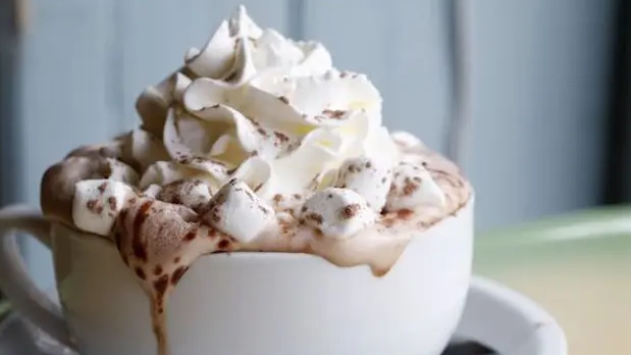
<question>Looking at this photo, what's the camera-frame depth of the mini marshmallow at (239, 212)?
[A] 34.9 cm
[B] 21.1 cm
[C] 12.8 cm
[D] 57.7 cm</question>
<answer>[A] 34.9 cm</answer>
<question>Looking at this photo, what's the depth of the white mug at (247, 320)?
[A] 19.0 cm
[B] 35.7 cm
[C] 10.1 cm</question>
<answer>[B] 35.7 cm</answer>
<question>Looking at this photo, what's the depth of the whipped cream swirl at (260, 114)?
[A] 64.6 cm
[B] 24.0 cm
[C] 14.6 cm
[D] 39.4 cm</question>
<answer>[D] 39.4 cm</answer>
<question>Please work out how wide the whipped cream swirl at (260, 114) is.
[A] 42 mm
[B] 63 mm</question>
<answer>[B] 63 mm</answer>
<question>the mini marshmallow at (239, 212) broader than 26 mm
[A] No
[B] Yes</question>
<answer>[A] No</answer>
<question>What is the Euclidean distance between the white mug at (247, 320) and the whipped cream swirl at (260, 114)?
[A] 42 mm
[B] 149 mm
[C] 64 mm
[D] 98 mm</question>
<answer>[C] 64 mm</answer>
